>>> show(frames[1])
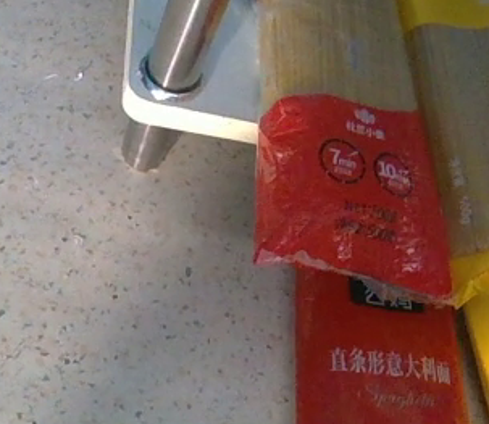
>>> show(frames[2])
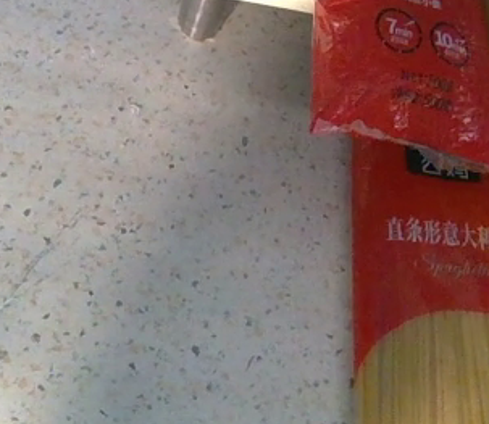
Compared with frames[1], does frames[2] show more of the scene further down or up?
down

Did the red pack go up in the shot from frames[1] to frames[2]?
yes

